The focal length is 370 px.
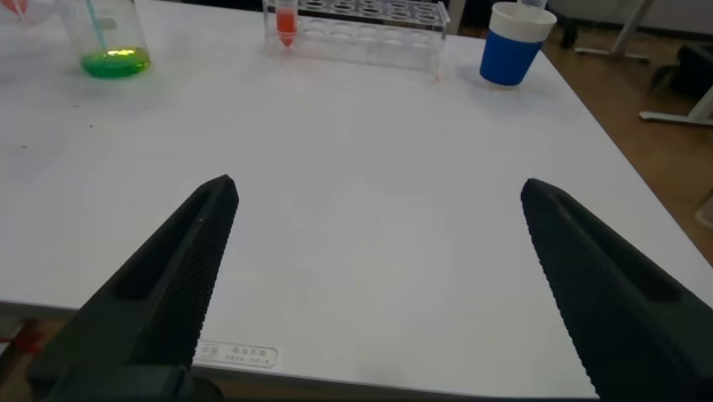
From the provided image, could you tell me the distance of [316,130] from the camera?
0.386 metres

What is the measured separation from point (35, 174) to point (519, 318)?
39.2cm

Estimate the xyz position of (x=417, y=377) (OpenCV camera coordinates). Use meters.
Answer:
(0.036, 0.103, 0.214)

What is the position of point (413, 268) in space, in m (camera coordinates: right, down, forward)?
(0.041, 0.049, 0.270)

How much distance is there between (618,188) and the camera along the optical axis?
0.366m

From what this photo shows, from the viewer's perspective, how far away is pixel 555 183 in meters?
0.360

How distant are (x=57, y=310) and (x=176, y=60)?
352 millimetres

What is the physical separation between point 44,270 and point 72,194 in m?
0.075

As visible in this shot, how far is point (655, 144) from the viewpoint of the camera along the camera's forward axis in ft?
6.085

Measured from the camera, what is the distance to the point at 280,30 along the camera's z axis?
0.492 metres

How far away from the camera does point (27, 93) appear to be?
38.3 centimetres

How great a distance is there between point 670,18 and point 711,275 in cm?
398.2

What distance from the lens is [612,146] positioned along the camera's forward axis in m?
0.421

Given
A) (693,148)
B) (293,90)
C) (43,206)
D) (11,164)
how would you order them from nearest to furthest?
(43,206) < (11,164) < (293,90) < (693,148)

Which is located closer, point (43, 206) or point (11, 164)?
point (43, 206)

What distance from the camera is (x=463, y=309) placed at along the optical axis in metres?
0.250

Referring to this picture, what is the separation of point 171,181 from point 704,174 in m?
2.236

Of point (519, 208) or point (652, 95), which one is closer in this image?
point (519, 208)

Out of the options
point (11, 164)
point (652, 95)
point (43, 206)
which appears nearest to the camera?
point (43, 206)

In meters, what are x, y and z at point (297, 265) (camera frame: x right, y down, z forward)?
(-0.042, 0.046, 0.261)

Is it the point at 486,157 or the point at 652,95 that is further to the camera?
the point at 652,95

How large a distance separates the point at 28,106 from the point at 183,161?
189 millimetres

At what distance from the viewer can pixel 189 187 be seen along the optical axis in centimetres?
30.8
